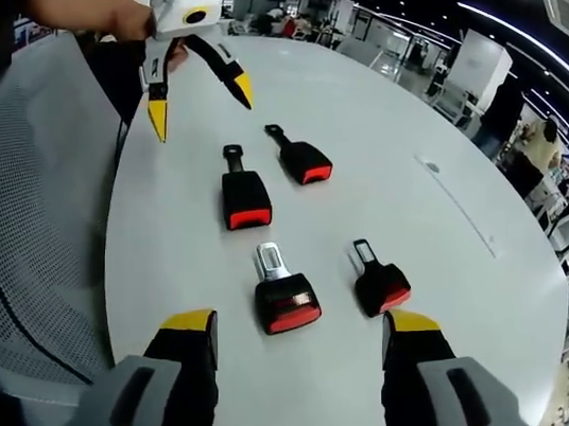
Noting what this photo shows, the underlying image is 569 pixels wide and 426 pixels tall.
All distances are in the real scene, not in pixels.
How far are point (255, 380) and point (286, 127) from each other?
0.398m

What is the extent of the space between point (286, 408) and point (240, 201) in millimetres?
203

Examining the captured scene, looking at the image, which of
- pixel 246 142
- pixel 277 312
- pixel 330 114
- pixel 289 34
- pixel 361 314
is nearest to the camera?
pixel 277 312

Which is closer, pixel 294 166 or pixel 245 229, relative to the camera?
pixel 245 229

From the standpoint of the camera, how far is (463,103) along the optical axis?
103.14 inches

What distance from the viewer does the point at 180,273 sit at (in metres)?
0.197

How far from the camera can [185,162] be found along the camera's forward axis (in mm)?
301

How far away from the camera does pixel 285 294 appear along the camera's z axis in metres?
0.181

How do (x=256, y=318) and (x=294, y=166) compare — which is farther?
(x=294, y=166)

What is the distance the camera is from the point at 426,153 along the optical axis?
0.494 meters

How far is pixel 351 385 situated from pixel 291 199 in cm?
22.5

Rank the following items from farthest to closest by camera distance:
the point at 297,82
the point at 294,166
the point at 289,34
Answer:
the point at 289,34
the point at 297,82
the point at 294,166

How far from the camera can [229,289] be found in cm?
19.8

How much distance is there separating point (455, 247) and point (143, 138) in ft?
1.854

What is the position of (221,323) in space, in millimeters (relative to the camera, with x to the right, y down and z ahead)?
(-56, 96, 174)

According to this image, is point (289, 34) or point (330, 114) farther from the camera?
point (289, 34)

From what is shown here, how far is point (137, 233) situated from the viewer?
21.3 centimetres

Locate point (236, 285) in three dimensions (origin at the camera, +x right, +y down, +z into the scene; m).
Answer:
(-0.046, 0.068, 0.201)

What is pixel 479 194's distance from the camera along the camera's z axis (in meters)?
0.451

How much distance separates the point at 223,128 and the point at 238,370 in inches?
14.39

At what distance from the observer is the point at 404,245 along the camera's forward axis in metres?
0.273

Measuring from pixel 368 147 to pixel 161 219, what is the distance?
39.3 cm

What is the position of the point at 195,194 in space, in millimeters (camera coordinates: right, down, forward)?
(-111, -24, 266)
